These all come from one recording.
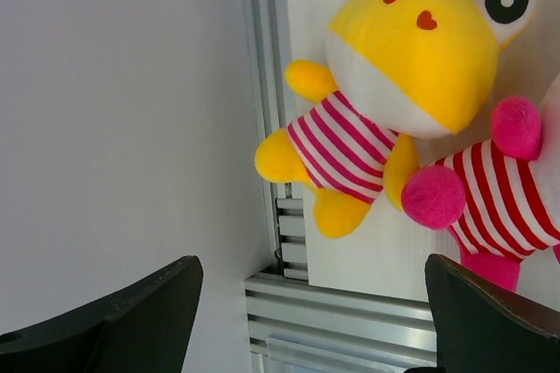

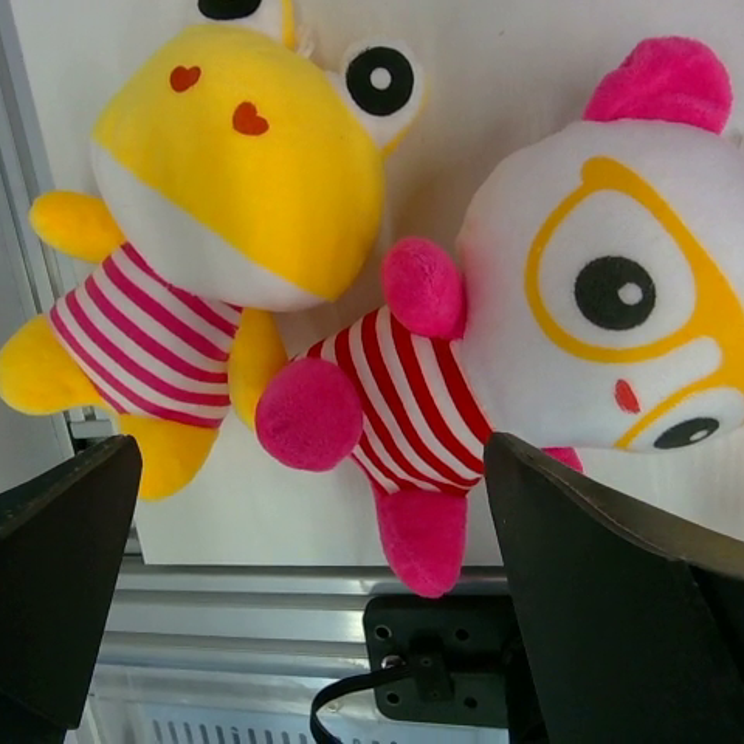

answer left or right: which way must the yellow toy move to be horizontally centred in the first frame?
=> Left.
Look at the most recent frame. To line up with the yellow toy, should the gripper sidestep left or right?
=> Left.
